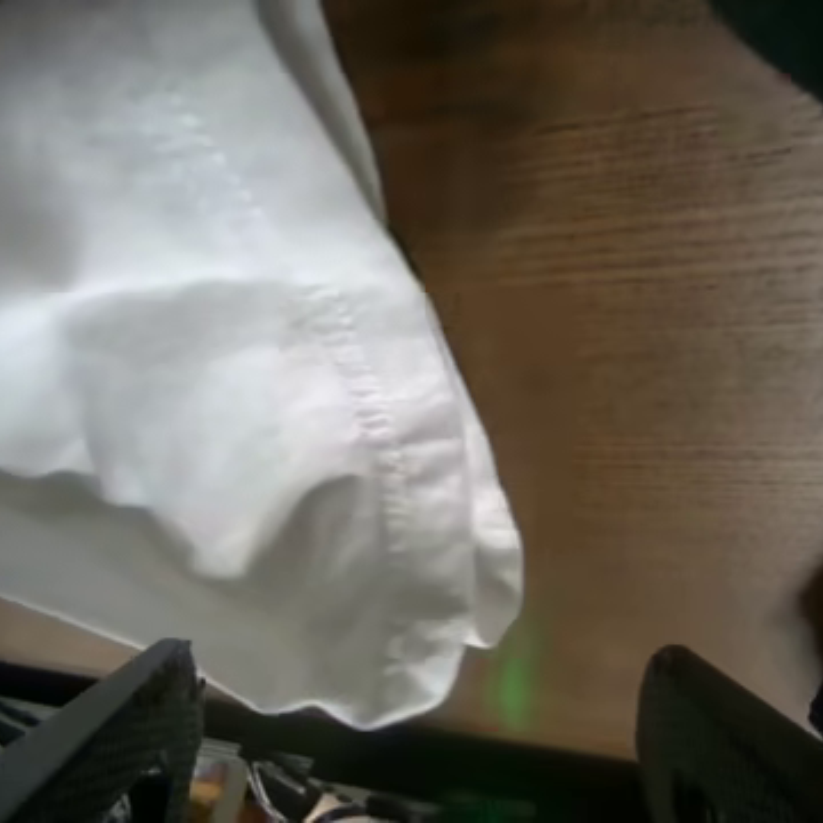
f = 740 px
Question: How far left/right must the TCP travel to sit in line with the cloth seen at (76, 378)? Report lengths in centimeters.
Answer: Lining my fingers up with the cloth seen at (76, 378) takes a sideways move of 6 centimeters left.

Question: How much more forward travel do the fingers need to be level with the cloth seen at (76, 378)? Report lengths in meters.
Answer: Along the gripper's pointing direction, the cloth seen at (76, 378) lies ahead of the fingertips by 0.06 meters.

